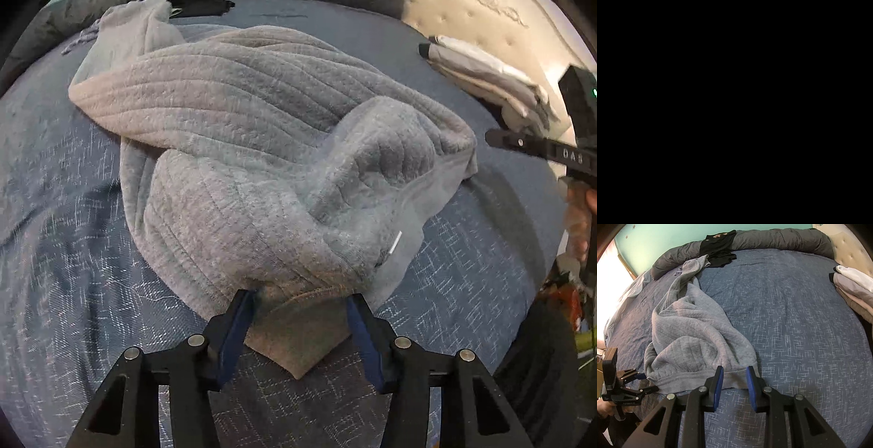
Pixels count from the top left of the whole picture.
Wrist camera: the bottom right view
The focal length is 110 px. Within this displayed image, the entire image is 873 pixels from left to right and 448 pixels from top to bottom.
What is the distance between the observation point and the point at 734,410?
0.482 ft

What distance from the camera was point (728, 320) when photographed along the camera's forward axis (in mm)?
239

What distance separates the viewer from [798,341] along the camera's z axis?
0.605ft

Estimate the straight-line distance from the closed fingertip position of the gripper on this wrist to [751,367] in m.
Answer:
0.02

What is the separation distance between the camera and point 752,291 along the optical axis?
0.29 m

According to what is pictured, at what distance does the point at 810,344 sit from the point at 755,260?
50.6 centimetres

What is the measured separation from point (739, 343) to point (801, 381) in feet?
0.41

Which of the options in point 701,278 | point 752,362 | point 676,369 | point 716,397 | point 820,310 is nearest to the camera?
point 716,397

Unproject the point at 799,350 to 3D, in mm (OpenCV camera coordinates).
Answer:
(123, 16, 174)

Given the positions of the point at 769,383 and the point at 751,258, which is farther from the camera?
the point at 751,258

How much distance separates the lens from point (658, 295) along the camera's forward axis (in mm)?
468

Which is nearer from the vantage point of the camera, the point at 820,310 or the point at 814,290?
the point at 820,310

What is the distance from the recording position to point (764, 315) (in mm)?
238

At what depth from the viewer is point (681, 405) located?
63 millimetres

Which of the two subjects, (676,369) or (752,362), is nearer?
(752,362)

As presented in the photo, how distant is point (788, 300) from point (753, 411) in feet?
0.89

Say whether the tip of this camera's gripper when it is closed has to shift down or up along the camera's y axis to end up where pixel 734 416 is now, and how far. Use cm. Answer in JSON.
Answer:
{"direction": "down", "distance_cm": 8.3}

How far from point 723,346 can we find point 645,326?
441 mm

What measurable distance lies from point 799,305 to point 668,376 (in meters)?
0.35

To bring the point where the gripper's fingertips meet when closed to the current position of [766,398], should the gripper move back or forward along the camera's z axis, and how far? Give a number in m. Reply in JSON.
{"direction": "back", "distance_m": 0.058}

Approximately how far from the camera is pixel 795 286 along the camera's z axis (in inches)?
10.68

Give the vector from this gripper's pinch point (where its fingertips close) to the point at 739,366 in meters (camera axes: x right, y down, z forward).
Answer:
(0.006, -0.001, 0.021)

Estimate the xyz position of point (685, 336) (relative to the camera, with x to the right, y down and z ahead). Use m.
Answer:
(-0.095, -0.010, 0.188)

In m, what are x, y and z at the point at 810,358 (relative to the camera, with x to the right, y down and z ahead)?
(0.140, 0.030, 0.159)

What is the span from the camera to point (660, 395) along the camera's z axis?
0.605 ft

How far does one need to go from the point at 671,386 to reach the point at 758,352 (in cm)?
19.3

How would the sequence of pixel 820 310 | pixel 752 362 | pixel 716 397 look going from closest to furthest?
pixel 716 397, pixel 752 362, pixel 820 310
